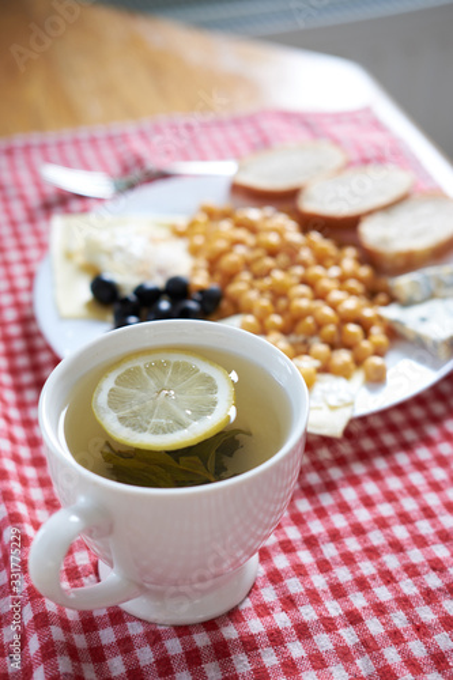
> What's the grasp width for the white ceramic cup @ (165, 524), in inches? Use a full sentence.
To grasp the white ceramic cup @ (165, 524), the gripper must open about 4.0 in.
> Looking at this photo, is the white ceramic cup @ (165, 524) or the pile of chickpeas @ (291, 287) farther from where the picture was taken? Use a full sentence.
Comparing how far the white ceramic cup @ (165, 524) and the pile of chickpeas @ (291, 287) are from the camera, the farther is the pile of chickpeas.
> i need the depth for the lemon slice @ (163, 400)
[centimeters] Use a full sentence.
The camera sees the lemon slice @ (163, 400) at a depth of 40.6 cm.
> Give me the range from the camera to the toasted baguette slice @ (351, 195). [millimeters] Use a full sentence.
The toasted baguette slice @ (351, 195) has a depth from the camera of 687 mm.
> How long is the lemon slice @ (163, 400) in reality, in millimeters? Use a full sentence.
The true length of the lemon slice @ (163, 400), not its pixel size, is 50 mm.
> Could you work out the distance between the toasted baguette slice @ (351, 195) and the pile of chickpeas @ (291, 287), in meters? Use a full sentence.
The distance from the toasted baguette slice @ (351, 195) to the pile of chickpeas @ (291, 287) is 0.129 m.
